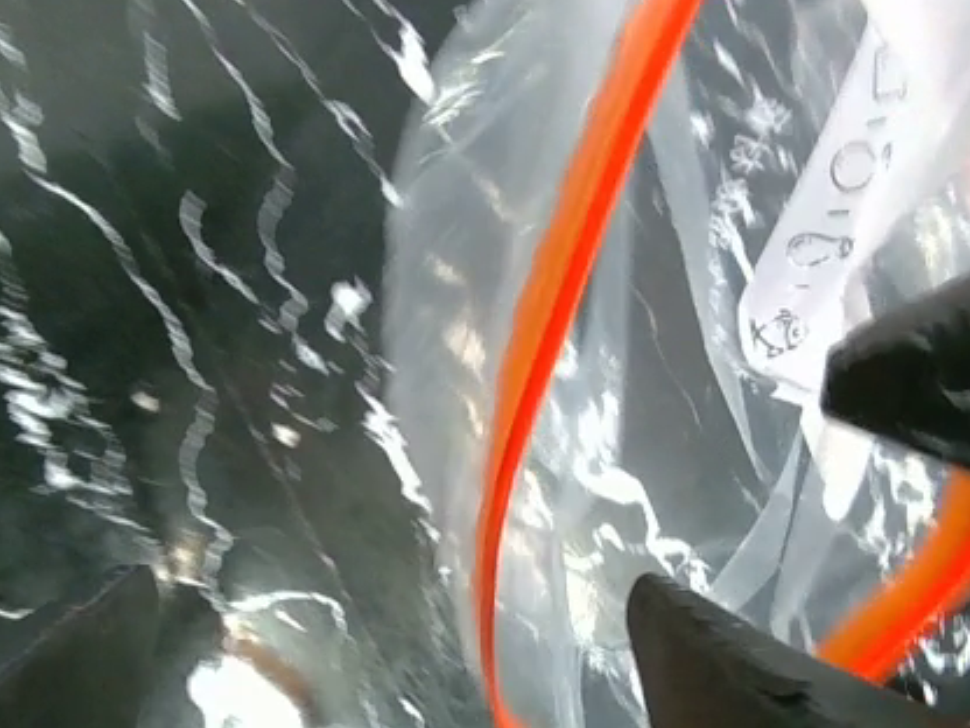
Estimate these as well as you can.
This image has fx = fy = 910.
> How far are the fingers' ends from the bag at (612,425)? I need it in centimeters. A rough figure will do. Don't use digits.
twenty-four centimetres
